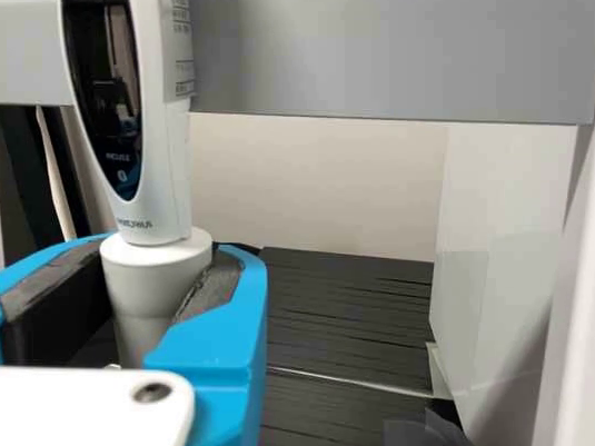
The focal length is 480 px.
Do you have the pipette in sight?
yes
